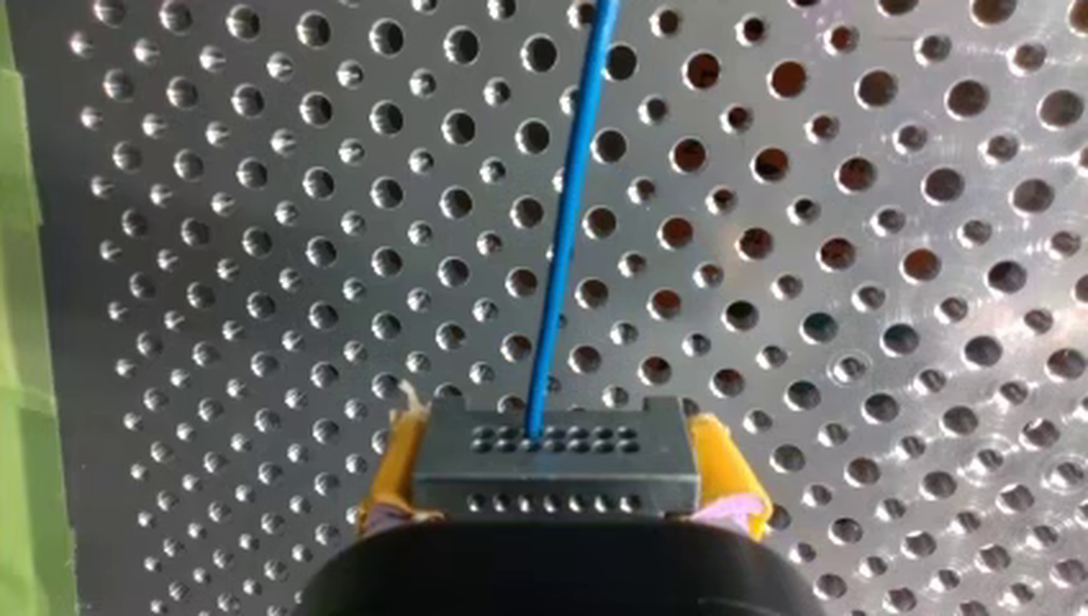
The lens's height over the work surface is 7.9 inches.
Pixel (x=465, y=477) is 4.3 inches above the work surface.
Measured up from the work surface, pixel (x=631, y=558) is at 5.3 inches.
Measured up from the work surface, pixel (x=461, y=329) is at 0.0 inches.
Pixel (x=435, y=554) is 5.4 inches above the work surface.
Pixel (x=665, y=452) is 3.9 inches above the work surface.
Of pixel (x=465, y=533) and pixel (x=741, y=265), pixel (x=741, y=265) is lower.
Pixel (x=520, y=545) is 5.3 inches above the work surface.
